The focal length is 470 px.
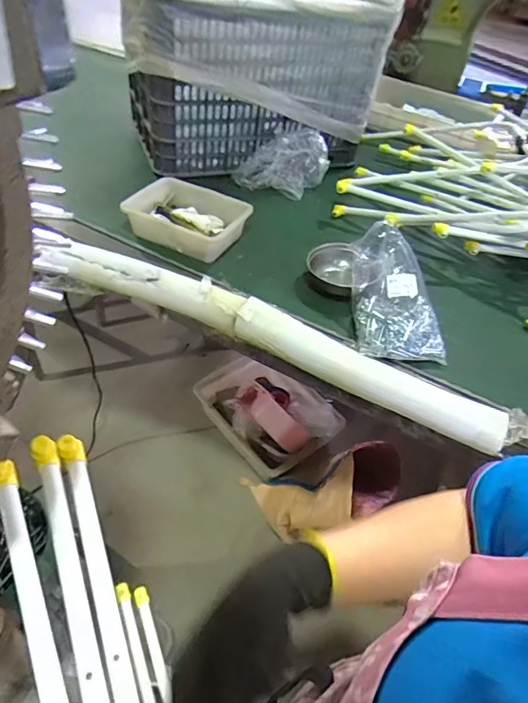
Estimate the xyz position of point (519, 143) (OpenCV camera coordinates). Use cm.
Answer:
(76.2, -61.9, 138.9)

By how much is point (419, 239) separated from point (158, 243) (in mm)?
671

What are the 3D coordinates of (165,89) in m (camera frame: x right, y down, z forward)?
(-0.224, -0.598, 1.065)

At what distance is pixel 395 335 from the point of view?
83.0 centimetres

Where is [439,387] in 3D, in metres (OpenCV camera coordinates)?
(0.302, 0.061, 0.805)

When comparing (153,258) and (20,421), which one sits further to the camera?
(20,421)

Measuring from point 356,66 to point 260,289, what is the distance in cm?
69.6

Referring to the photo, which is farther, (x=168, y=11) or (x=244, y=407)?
(x=244, y=407)

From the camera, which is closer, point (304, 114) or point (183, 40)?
point (183, 40)

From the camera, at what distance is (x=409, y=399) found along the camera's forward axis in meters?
0.772

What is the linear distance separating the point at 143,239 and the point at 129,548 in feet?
3.013

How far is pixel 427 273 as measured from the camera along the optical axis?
3.610 feet

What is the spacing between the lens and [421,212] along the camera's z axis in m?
1.161

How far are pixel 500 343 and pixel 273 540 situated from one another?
0.982m

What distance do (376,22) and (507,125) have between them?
0.748m

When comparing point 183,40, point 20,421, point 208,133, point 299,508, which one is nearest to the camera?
point 183,40

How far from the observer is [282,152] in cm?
120.6

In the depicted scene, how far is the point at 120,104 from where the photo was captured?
4.634ft

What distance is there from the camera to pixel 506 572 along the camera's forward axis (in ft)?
0.732

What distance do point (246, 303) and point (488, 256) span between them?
664mm

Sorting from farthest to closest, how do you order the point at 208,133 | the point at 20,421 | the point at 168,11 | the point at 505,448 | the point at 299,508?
1. the point at 20,421
2. the point at 299,508
3. the point at 208,133
4. the point at 168,11
5. the point at 505,448

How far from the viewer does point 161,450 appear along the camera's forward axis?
5.451 ft

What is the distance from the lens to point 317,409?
177.0cm
